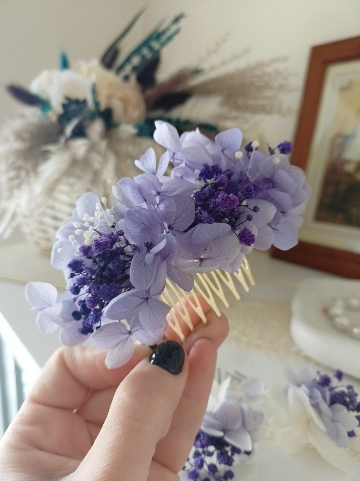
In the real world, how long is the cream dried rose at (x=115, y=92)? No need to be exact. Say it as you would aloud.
sixty-four millimetres
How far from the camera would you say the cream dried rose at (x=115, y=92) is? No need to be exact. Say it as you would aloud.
two hundred fifty-eight millimetres
